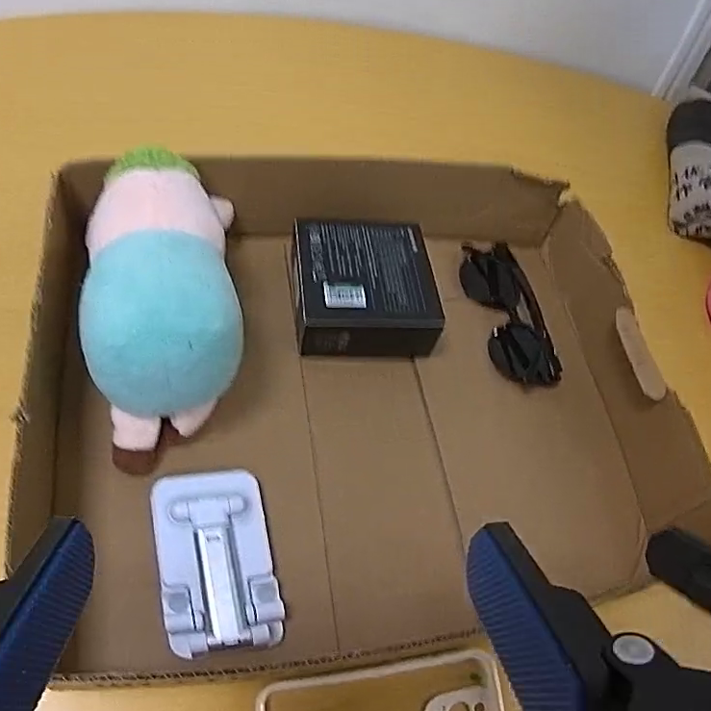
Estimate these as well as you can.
If the robot shifts sideways to the camera's right, does it go away from or toward the white phone stand at x=215, y=571?
=> Away from
If a crop mistakenly cut the part of the low cardboard box at x=34, y=372 out of the photo, which half was removed, right or left?
=> Left
